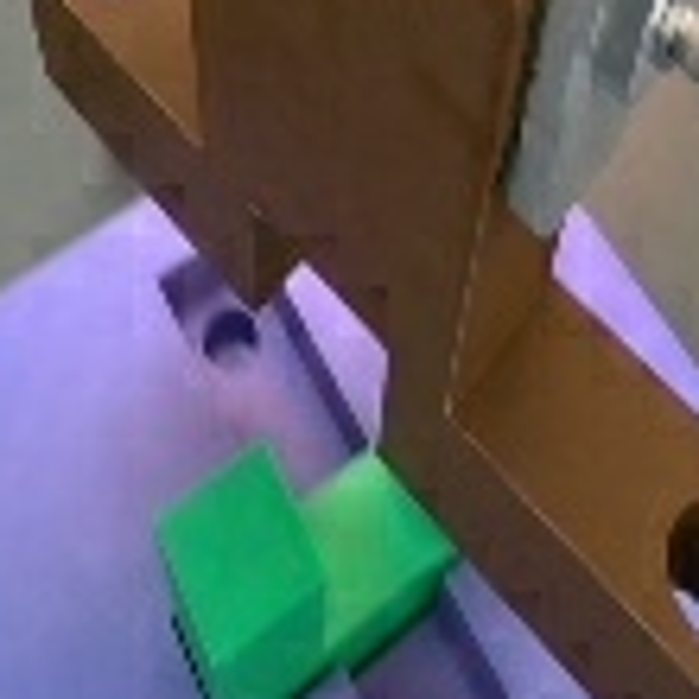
depth to pixel (244, 625):
0.223 m
lens-to-pixel (104, 460) distance:
0.294 m
pixel (447, 460) camera distance:
0.190 m
nearer the camera, pixel (594, 428) or pixel (651, 219):
pixel (594, 428)
